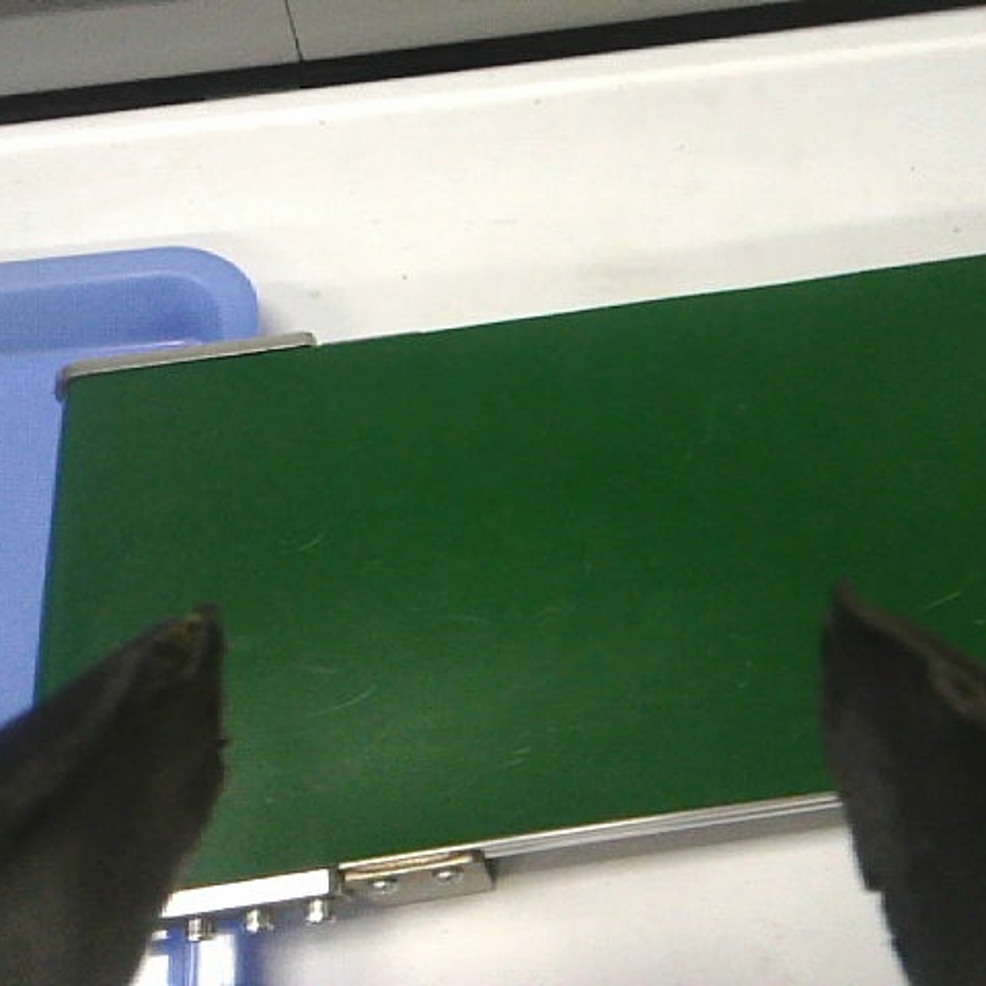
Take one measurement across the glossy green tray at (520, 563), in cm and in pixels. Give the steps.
Physical size ≈ 14.3 cm
Edge pixels: (587, 313), (653, 814)
Size in pixels = √((653 − 587)² + (814 − 313)²) = 505 px
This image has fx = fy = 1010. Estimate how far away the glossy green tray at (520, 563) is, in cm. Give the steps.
Depth = focal length × physical size / size in pixels = 1010 × 14.3 / 505 = 28.6 cm
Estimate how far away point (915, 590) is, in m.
0.260
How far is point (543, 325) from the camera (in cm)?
30.3
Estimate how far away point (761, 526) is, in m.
0.269
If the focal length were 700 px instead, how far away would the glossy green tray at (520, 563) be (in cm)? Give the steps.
Depth = focal length × physical size / size in pixels = 700 × 14.3 / 505 = 19.8 cm
